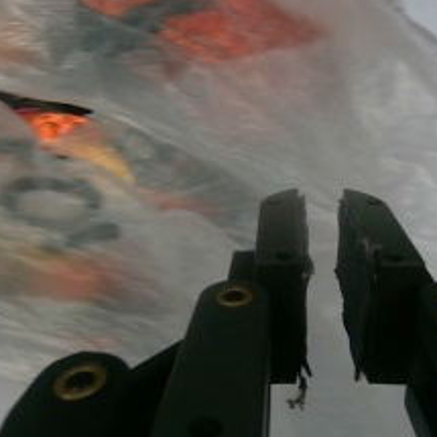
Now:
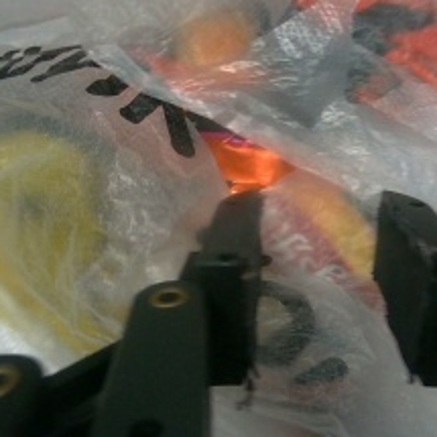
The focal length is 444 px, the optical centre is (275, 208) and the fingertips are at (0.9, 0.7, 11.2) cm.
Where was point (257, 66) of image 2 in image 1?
[44, 48]
